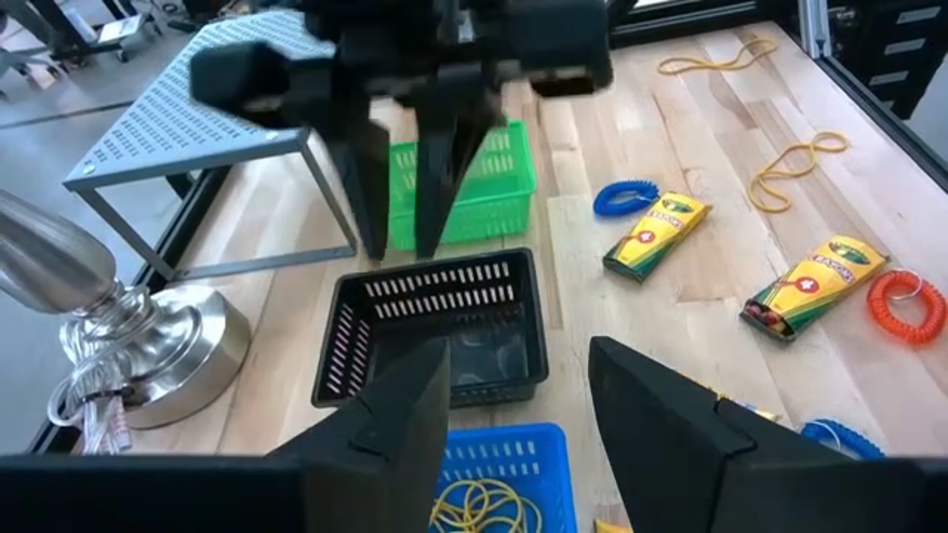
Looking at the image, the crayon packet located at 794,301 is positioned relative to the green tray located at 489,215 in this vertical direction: down.
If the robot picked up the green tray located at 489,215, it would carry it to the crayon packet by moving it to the right in the frame.
